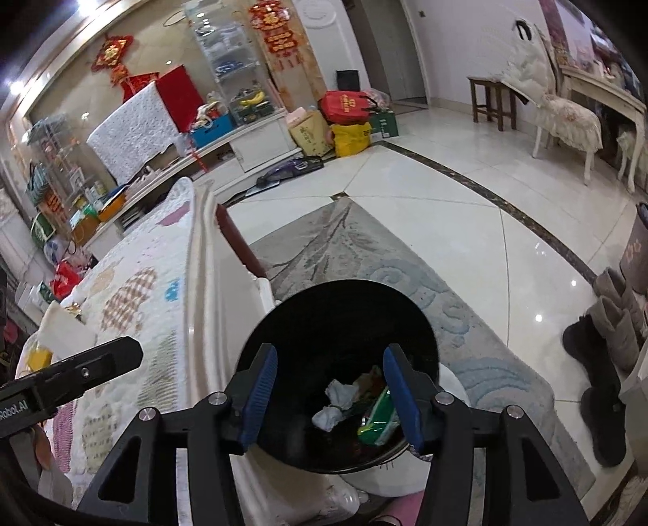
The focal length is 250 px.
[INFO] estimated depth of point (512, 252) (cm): 72.1
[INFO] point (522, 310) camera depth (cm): 58.1
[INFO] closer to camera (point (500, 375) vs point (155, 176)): point (500, 375)
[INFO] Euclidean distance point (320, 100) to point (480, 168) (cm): 123.3
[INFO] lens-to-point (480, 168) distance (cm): 112.8
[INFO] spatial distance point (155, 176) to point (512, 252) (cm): 216.9
